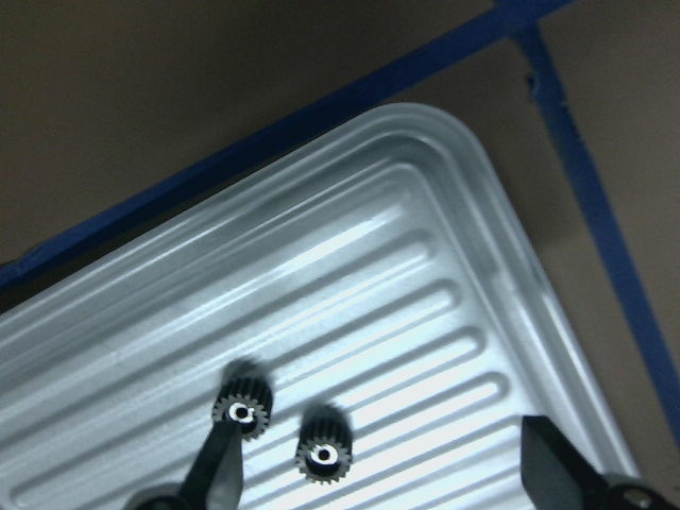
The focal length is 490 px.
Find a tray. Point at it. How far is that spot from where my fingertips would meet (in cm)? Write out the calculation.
Where the fingertips would meet: pixel (379, 436), depth ≈ 16.0 cm
Tray: pixel (425, 202), depth ≈ 17.1 cm
Ahead = object depth - fingertip depth = 17.1 - 16.0 = 1.1 cm
Right of the fingertips ≈ 1.7 cm
Down from the fingertips ≈ -7.7 cm
Total distance = sqrt(ahead^2 + right^2 + down^2) = sqrt(1.1^2 + 1.7^2 + (-7.7)^2) = 8.0 cm
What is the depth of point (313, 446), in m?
0.18
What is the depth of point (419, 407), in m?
0.19
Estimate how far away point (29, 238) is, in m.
0.18
